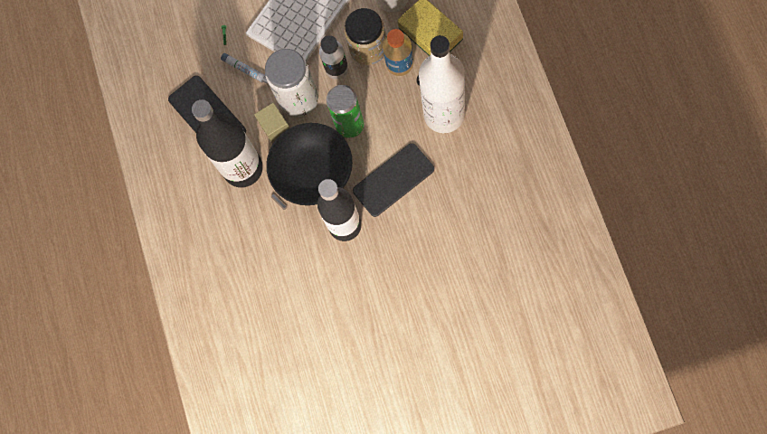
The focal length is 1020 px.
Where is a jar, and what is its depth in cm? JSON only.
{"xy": [291, 82], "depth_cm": 174.6}
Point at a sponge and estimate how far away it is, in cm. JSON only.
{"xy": [428, 25], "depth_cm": 187.9}
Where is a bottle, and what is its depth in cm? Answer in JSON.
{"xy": [398, 52], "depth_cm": 180.9}
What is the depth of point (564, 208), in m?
1.80
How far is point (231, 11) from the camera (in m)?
1.96
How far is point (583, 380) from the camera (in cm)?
172.3
